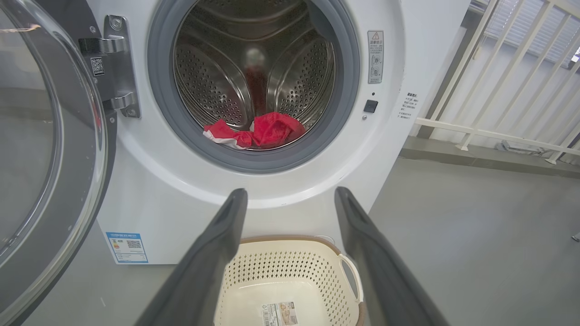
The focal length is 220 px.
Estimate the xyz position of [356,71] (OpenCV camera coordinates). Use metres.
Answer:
(0.113, -0.142, 0.367)

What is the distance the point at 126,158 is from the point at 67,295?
0.36 meters

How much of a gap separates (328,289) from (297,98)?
1.760 feet

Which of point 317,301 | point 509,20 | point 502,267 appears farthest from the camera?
point 509,20

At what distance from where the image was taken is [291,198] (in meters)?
0.48

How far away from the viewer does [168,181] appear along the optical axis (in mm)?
412

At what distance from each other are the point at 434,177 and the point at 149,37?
4.445 ft

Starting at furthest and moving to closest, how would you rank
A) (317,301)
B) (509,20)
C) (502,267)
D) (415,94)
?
(509,20)
(502,267)
(317,301)
(415,94)

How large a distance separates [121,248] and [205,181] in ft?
0.87

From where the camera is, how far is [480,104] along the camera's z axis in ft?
4.26

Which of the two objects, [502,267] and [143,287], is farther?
[502,267]

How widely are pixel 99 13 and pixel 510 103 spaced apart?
6.236ft

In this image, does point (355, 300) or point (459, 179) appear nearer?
point (355, 300)

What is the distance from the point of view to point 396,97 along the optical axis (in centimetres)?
38.8

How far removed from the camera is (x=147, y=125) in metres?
0.37

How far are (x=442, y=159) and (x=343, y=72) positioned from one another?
1306 mm

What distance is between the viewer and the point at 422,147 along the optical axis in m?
1.34

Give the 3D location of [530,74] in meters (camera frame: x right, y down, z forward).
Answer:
(1.408, -0.480, 1.204)

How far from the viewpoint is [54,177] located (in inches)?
8.97

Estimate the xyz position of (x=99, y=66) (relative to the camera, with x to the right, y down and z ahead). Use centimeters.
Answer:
(-23.2, -11.1, 26.4)

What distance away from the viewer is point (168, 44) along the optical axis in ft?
1.02

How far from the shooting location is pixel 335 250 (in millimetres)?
505

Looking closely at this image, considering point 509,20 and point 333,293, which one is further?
point 509,20
